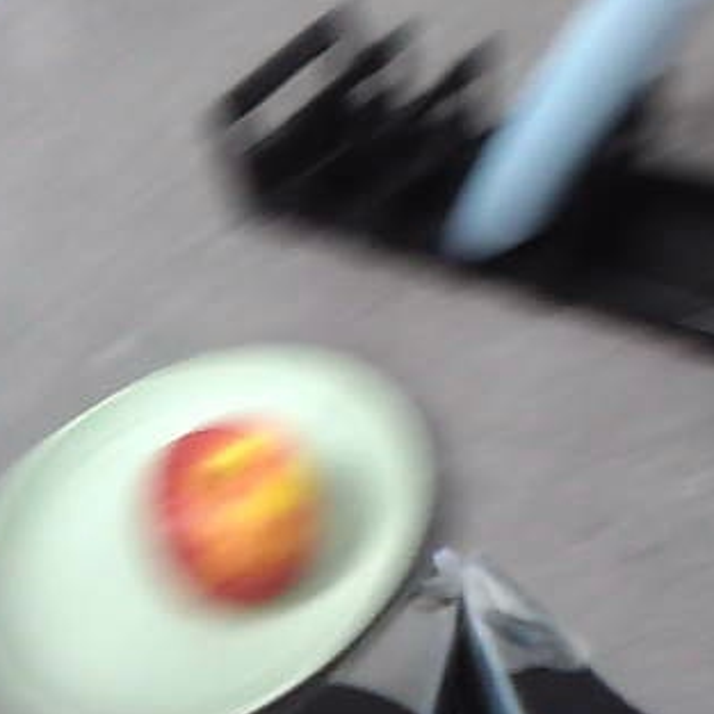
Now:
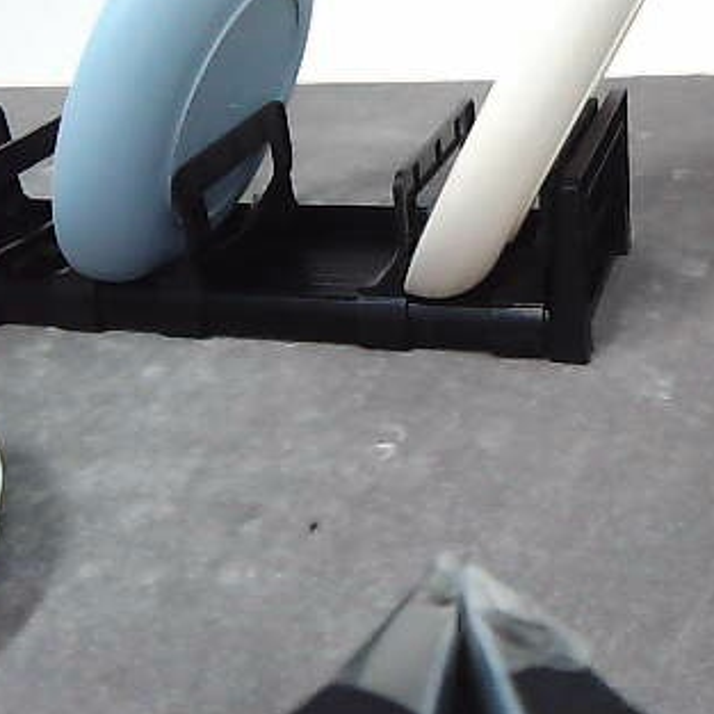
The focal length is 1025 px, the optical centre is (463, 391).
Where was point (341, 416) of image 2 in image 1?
[675, 433]
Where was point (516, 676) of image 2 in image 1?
on the gripper
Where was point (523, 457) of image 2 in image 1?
out of view
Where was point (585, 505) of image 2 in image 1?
out of view
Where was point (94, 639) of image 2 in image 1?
hidden
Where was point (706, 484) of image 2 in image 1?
out of view
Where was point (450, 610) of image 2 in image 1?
on the gripper
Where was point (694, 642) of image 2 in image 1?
out of view
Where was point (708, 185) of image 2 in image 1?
out of view
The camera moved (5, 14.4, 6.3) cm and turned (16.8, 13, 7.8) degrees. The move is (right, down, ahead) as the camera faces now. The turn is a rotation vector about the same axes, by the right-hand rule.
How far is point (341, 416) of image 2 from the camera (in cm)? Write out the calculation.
Same point in image 1: (675, 433)
Lens distortion: small
Corrected for the turn = (675, 433) rotated by (-16.8, -13, -7.8) degrees = (468, 728)
Parallax in y = 728 - 416 = 312 px
Pixels from centre = 728 - 391 = 337 px
Depth = (focal length × move down - pixels from centre × move ahead) / parallax = (1025 × 14.4 - 337 × 6.3) / 312 = (14760 - 2123.1) / 312 = 12636.9 / 312 = 40.5 cm
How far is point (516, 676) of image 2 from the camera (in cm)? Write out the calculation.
Same point in image 1: it moves with the camera, so can't triangulate
Depth by eye ≈ 9.8 cm
